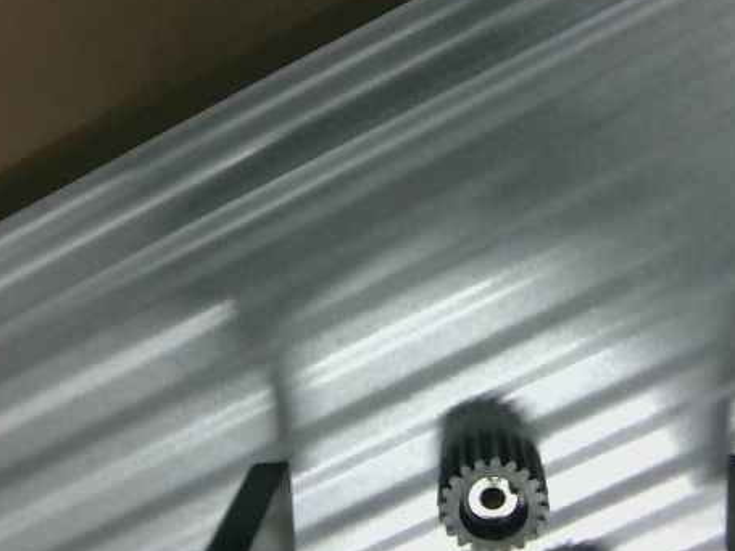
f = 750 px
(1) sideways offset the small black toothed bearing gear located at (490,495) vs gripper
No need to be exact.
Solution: Left: 4 millimeters.
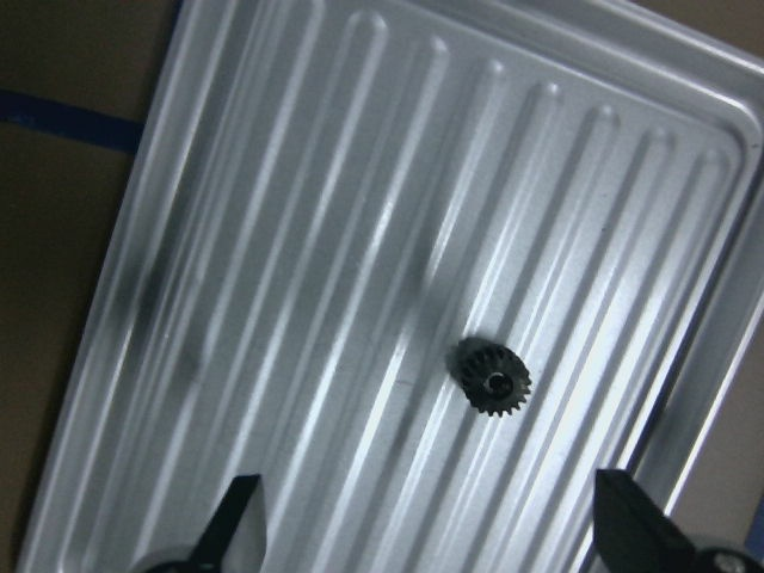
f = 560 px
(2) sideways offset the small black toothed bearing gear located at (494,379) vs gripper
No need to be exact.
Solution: Right: 24 millimeters.
